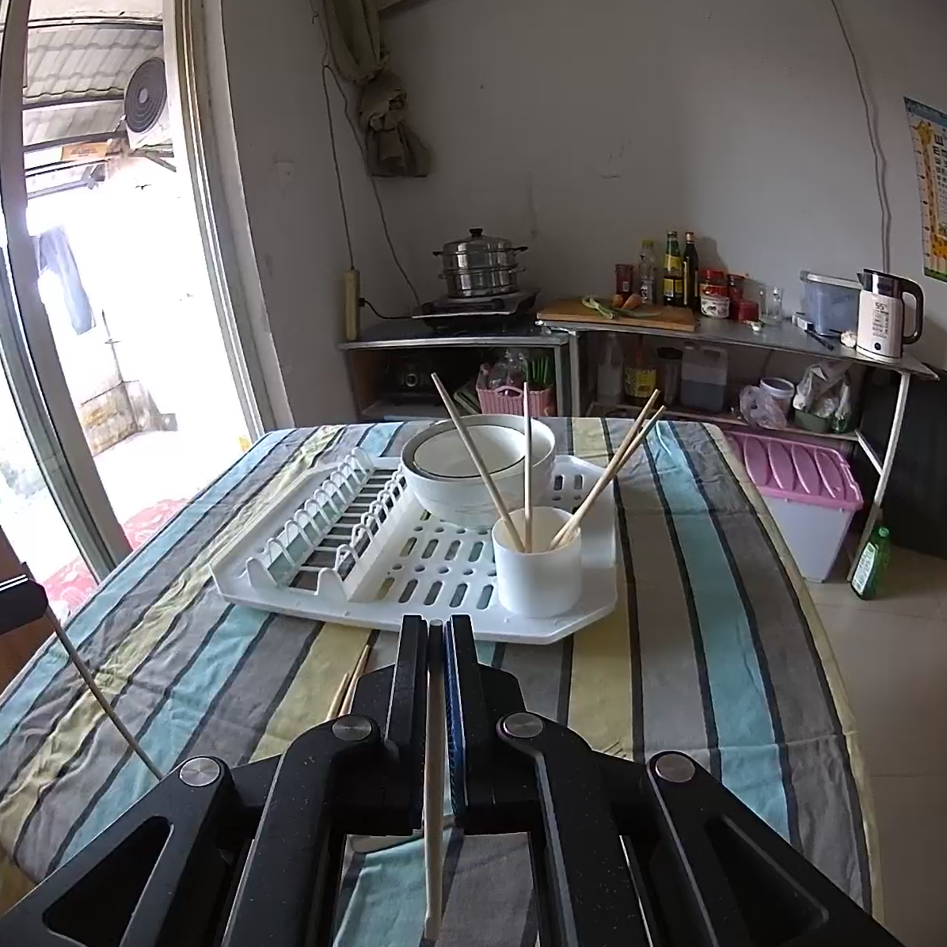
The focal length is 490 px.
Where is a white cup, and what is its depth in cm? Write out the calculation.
Pixel: (532, 583)
Opposite edges: (495, 563), (580, 561)
Apparent size = sqrt((580 - 495)^2 + (563 - 561)^2) = 85 px
True size: about 6.3 cm
Depth = focal length * true size / apparent size = 490 * 6.3 / 85 = 36.3 cm
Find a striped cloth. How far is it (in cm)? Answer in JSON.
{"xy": [712, 661], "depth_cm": 30.3}
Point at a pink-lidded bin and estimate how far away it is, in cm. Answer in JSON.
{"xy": [809, 489], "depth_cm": 106.7}
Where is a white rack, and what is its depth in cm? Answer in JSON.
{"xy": [413, 564], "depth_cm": 44.8}
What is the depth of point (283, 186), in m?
1.155
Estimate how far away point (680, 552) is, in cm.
41.2
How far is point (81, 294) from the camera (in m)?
1.975
